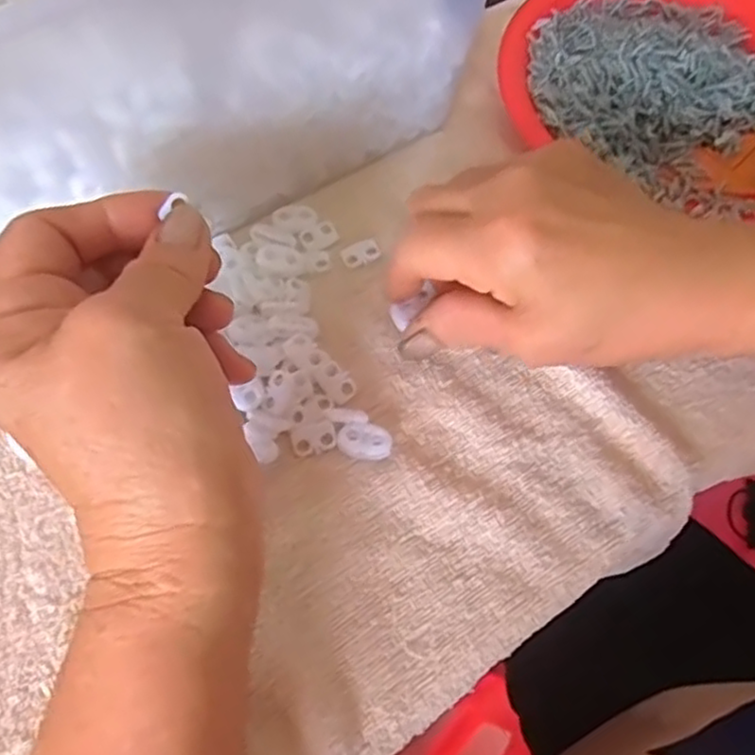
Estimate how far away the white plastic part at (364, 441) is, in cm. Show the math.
Edges: (337, 441), (392, 441)
True size ≈ 2.3 cm
Size in pixels = 392 - 337 = 55 px
Focal length ≈ 700 px
Depth = focal length * true size / size in pixels = 700 * 2.3 / 55 = 29.3 cm
